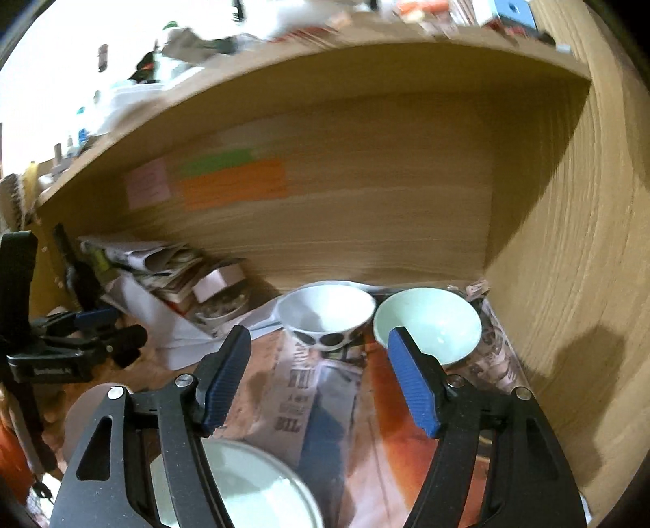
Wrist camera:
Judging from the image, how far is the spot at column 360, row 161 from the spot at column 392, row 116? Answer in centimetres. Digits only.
7.9
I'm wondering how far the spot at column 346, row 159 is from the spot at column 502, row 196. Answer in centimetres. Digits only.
22.2
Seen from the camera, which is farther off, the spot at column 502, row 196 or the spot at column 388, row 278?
spot at column 388, row 278
